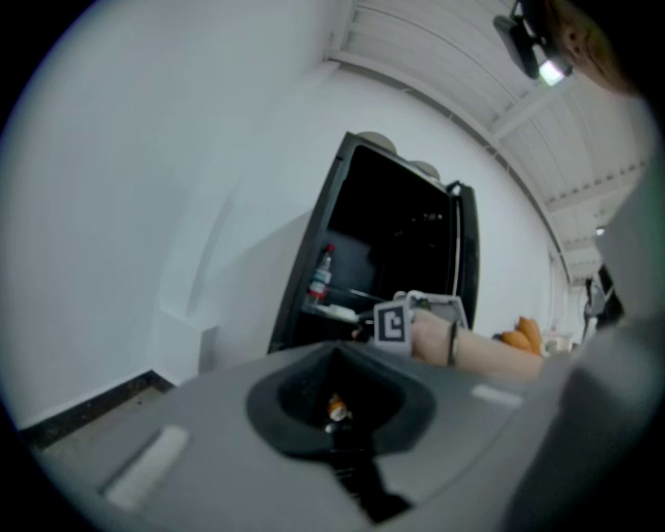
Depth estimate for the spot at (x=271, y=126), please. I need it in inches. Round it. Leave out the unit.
25
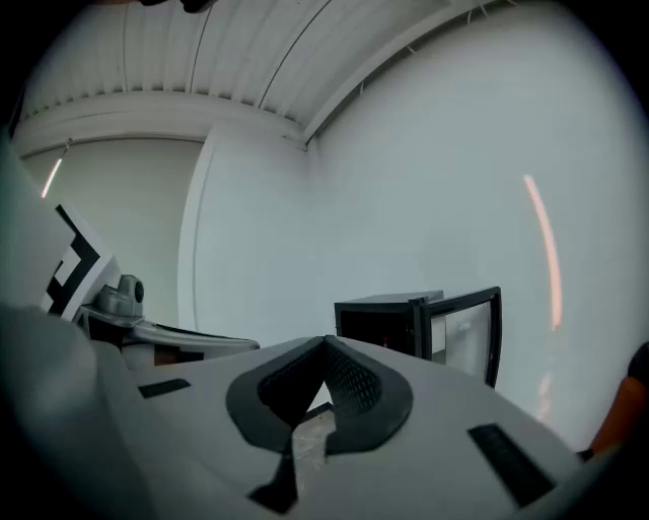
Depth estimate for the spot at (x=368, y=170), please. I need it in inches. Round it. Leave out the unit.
37
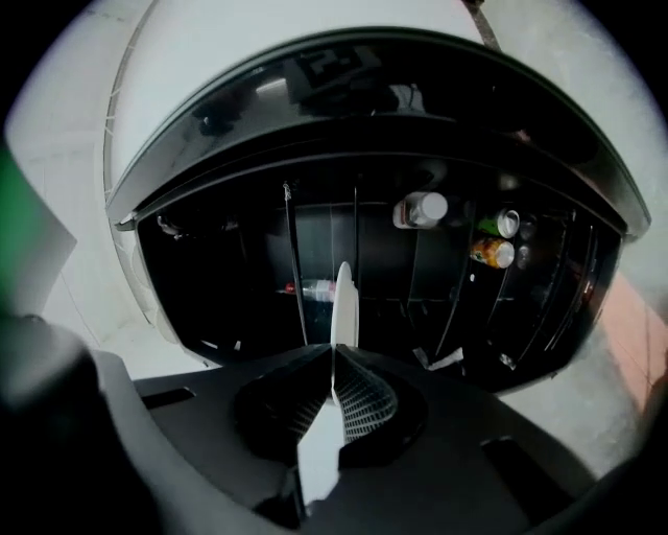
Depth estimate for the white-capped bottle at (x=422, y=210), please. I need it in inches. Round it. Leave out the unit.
8
